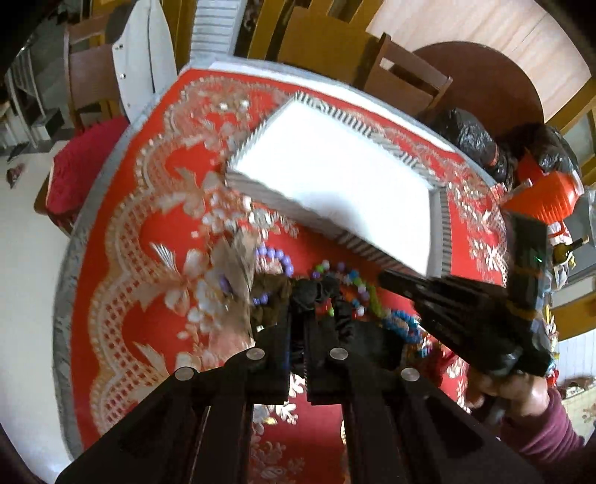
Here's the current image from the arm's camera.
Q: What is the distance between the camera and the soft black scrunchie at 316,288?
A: 12.0 cm
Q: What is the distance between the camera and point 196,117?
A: 28.3 cm
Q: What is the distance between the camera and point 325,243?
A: 27.2 cm
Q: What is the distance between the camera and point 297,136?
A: 32.6 cm
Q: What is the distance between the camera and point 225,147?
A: 27.8 cm
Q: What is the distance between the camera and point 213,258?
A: 22.3 cm
